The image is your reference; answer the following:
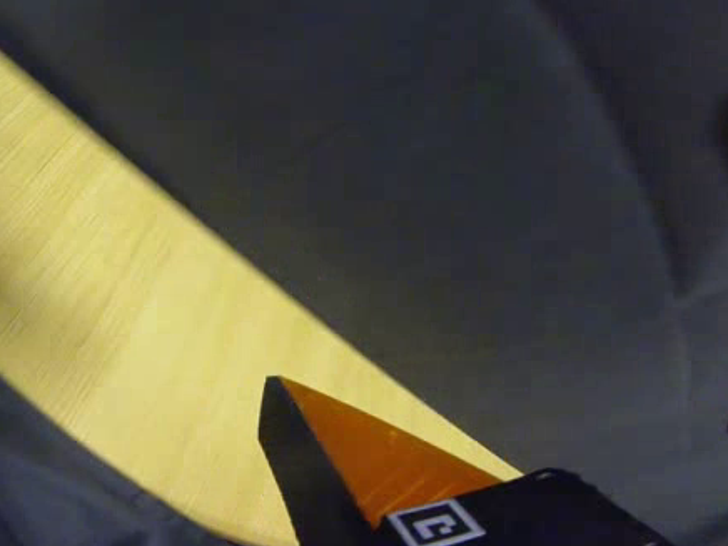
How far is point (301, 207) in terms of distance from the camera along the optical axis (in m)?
0.458

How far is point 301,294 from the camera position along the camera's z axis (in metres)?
0.560

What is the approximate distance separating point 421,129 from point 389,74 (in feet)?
0.170

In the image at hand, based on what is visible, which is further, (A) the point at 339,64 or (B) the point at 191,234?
(B) the point at 191,234

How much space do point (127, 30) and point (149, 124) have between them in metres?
0.098

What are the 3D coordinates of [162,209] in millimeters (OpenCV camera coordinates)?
(-182, -64, 456)

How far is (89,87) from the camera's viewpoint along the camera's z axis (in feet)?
1.244

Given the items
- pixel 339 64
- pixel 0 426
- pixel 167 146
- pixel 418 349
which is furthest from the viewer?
pixel 418 349

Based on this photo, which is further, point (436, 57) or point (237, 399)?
point (237, 399)

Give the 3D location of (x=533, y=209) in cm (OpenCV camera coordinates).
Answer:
(13.7, -4.8, 41.0)

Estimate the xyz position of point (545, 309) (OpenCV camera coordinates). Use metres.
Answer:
(0.184, 0.047, 0.515)

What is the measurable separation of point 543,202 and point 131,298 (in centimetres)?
33.4

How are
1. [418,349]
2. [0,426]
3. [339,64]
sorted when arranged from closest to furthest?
1. [0,426]
2. [339,64]
3. [418,349]

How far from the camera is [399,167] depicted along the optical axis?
1.314 ft

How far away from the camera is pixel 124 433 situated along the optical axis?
34.4 centimetres

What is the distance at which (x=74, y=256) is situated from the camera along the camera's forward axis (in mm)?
361

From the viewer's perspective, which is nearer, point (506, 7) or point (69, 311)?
point (506, 7)

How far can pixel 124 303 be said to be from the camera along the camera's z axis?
1.267 ft

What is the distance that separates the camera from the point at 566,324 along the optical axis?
1.738 feet

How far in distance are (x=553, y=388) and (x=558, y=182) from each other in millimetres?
369

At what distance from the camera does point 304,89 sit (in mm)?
355

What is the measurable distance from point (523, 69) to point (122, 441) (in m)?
0.387

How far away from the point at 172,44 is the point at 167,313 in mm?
244
